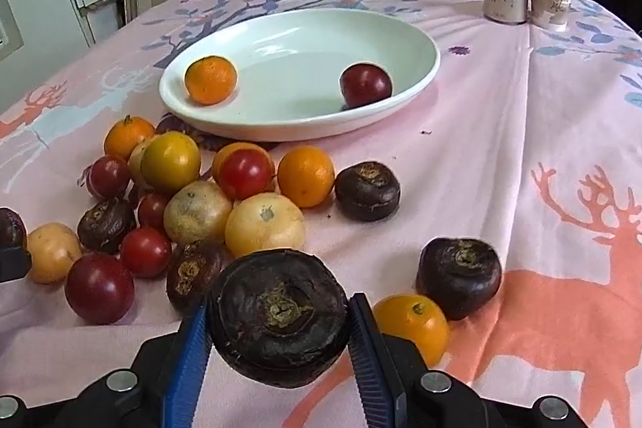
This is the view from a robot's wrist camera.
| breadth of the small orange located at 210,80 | 5 centimeters. |
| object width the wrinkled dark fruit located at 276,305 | 4 centimeters. |
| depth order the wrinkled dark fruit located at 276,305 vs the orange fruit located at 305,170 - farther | The orange fruit. |
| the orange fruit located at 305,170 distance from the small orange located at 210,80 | 15 centimeters. |
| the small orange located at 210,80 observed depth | 34 centimeters. |
